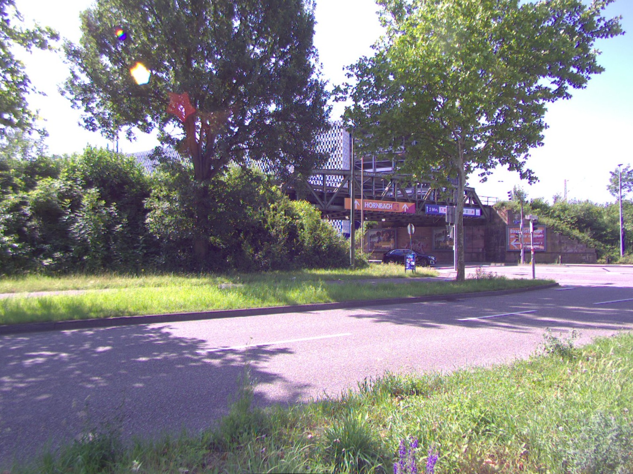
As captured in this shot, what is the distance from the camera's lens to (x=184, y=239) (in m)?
22.1

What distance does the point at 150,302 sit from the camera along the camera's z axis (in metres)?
8.98

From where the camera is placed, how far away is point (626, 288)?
608 inches

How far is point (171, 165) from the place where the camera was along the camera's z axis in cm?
2069

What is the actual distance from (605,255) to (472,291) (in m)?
38.7

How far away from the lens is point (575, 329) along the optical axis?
7.44m

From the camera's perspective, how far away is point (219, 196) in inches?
839

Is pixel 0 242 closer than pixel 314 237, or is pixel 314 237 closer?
pixel 0 242

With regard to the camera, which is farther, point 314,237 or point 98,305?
point 314,237

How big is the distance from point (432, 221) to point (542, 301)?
41197 millimetres

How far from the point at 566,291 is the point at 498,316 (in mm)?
7302

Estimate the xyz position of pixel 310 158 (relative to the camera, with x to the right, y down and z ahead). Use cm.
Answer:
(-33, -396, 2038)

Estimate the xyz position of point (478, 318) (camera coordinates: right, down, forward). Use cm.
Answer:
(343, 168, 848)

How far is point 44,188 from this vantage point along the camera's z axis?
2017 cm

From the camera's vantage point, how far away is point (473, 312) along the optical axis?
9.59 m

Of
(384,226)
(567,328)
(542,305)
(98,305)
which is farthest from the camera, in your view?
(384,226)

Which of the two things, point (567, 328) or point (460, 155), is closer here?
point (567, 328)

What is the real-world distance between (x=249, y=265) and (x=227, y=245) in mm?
1836

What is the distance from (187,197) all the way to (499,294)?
13990 millimetres

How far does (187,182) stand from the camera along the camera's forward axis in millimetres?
19813

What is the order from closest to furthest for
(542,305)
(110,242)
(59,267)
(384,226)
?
(542,305) → (59,267) → (110,242) → (384,226)

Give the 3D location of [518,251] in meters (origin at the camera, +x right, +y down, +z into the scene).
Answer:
(19.72, 1.36, 39.46)

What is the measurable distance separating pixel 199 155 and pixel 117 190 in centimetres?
646
